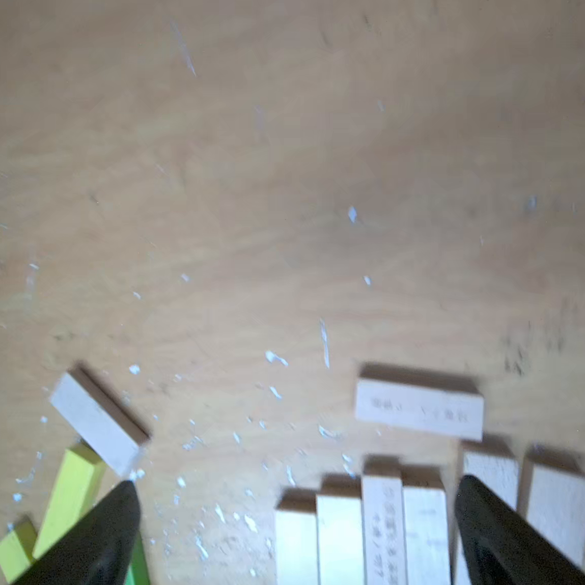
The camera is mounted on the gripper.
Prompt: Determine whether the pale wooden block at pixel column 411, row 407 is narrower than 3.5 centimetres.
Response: yes

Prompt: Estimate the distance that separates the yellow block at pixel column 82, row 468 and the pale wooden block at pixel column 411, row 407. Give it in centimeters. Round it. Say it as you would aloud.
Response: twenty-five centimetres

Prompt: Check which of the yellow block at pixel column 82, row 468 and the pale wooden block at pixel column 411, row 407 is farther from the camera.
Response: the yellow block

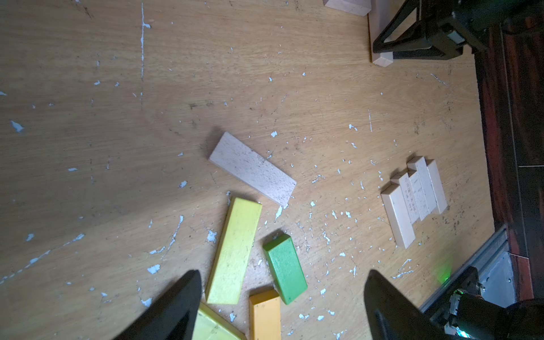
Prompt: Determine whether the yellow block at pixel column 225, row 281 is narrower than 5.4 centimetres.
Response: yes

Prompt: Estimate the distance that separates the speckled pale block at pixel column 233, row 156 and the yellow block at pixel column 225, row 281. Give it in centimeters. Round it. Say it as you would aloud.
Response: eleven centimetres

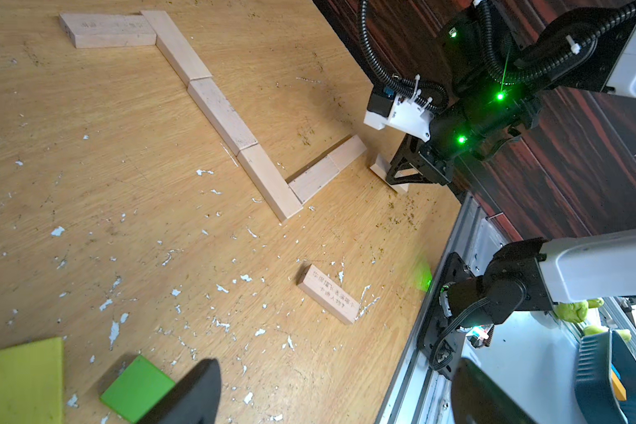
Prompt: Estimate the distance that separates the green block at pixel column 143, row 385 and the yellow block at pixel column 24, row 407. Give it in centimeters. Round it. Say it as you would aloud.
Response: six centimetres

